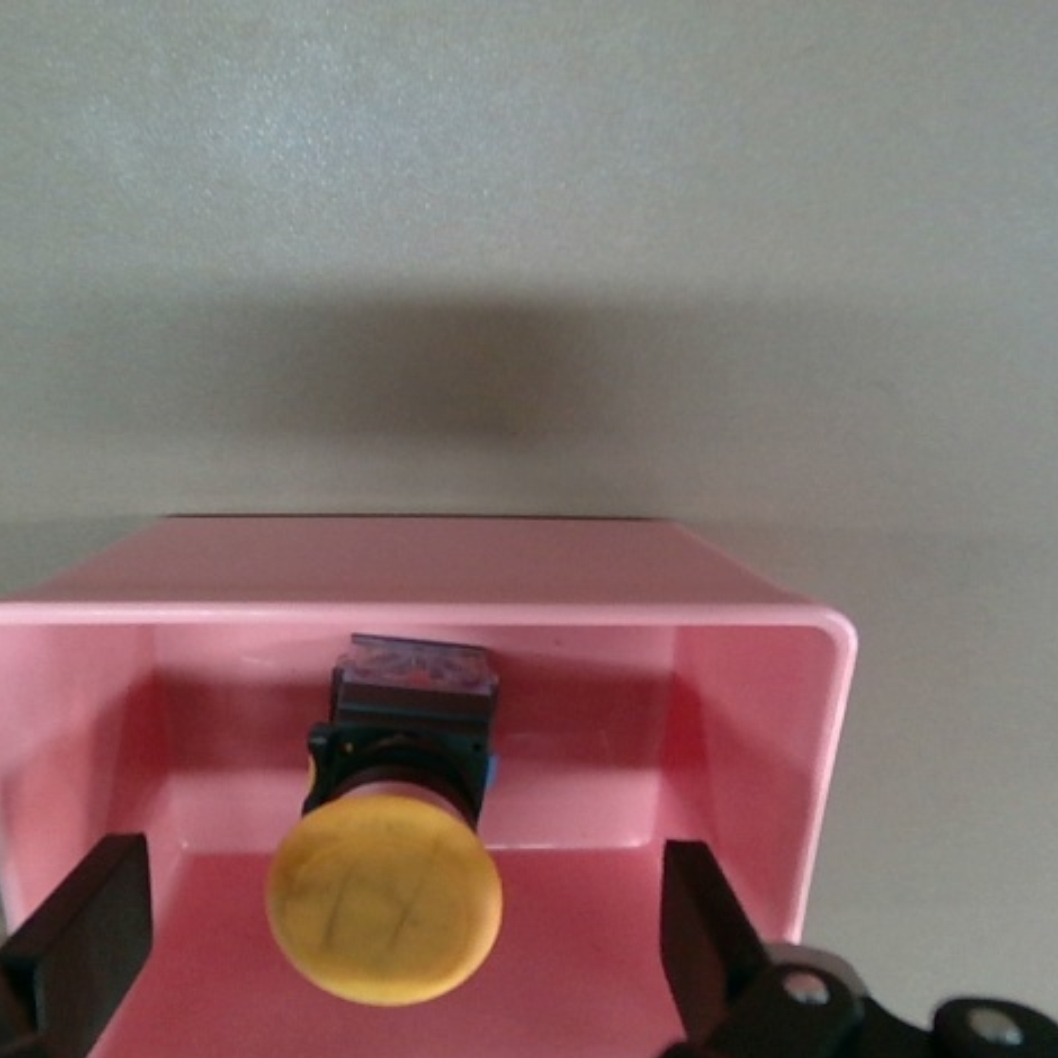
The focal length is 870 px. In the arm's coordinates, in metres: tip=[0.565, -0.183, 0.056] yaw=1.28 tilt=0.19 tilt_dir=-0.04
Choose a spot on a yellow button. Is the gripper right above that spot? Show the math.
Yellow button: at (386, 897)
Going straight down, the gripper lands at: (414, 860)
Offset right in the image ≈ -0.004 m
Offset up in the image ≈ 0.009 m (as if seen from straight overhead; perspective puts the point's pixel below the landing spot)
Image right, in the arm's axes = (cos(yaw), sin(yaw)) = (cos(1.28), sin(1.28)) = (0.287, 0.958)
Image up, in the arm's axes = (-sin(yaw), cos(yaw)) = (-0.958, 0.287)
Move = offset right * image right + offset up * image up = -0.004 * (0.287, 0.958) + 0.009 * (-0.958, 0.287) = (-0.010, -0.001) m
New position = tip + move = (0.565, -0.183) + (-0.010, -0.001) = (0.555, -0.184) m
Length of the move = sqrt((-0.010)^2 + (-0.001)^2) = 0.010 m
Lined up (within 0.02 m)? 0.010 < 0.02, so yes
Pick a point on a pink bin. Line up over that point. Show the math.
Pink bin: at (61, 676)
Going straight down, the gripper lands at: (414, 860)
Offset right in the image ≈ -0.065 m
Offset up in the image ≈ 0.034 m
Image right, in the arm's axes = (cos(yaw), sin(yaw)) = (cos(1.28), sin(1.28)) = (0.287, 0.958)
Image up, in the arm's axes = (-sin(yaw), cos(yaw)) = (-0.958, 0.287)
Move = offset right * image right + offset up * image up = -0.065 * (0.287, 0.958) + 0.034 * (-0.958, 0.287) = (-0.051, -0.053) m
New position = tip + move = (0.565, -0.183) + (-0.051, -0.053) = (0.514, -0.236) m
Length of the move = sqrt((-0.051)^2 + (-0.053)^2) = 0.074 m
Lined up already (within 0.02 m)? 0.074 >= 0.02, so no
